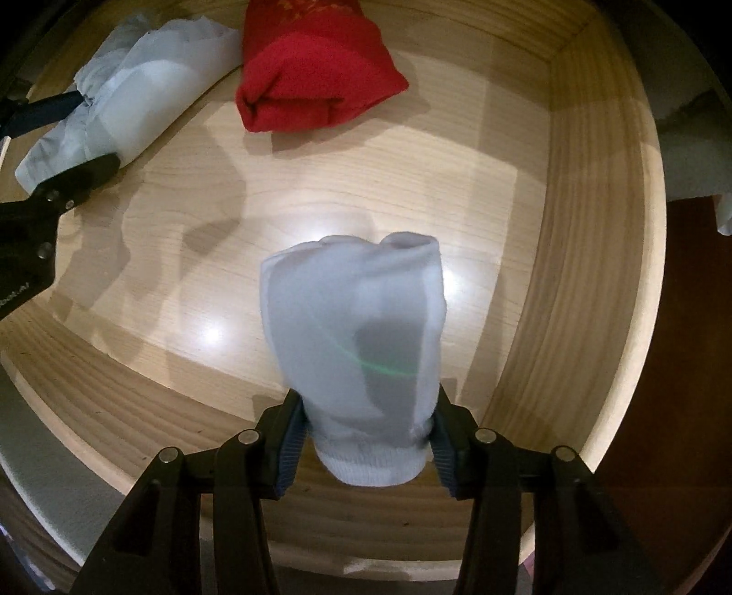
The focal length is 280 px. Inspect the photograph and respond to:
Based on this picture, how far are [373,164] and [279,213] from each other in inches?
2.08

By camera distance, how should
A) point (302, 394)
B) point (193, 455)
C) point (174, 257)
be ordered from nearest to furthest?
point (193, 455) → point (302, 394) → point (174, 257)

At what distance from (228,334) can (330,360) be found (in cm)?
8.3

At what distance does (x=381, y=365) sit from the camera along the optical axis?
83mm

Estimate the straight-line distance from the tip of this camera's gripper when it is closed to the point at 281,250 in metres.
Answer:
0.082

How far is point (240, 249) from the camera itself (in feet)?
0.429

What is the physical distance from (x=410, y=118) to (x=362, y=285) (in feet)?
0.363

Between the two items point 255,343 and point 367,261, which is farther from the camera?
point 255,343

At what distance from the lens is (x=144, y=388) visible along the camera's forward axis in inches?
5.12

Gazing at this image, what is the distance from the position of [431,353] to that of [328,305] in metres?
0.034

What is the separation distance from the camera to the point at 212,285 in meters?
0.132

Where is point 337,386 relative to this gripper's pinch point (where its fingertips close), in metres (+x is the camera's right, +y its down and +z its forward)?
(-0.012, -0.013, -0.042)

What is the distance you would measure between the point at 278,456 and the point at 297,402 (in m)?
0.026

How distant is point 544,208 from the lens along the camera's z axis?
13.5 cm

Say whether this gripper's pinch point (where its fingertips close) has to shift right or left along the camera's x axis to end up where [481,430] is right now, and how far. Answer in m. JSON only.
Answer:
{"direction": "right", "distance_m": 0.034}

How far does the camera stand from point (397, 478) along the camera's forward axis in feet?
0.320

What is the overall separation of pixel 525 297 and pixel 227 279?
0.162 metres

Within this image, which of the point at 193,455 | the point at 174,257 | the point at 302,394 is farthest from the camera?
the point at 174,257

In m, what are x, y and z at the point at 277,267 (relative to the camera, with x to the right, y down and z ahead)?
(-0.029, -0.014, 0.082)

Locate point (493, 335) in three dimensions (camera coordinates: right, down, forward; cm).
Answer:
(6.7, 1.2, 14.5)

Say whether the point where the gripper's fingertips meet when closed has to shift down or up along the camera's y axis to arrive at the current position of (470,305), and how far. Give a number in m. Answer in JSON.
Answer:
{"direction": "up", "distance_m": 0.040}

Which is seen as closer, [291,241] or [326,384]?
[326,384]

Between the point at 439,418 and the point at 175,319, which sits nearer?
the point at 439,418

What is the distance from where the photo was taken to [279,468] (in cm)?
6.9

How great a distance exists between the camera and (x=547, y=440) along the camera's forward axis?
97mm

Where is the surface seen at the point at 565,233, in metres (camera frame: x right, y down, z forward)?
(0.099, -0.041, 0.116)

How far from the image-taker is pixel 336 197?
0.427ft
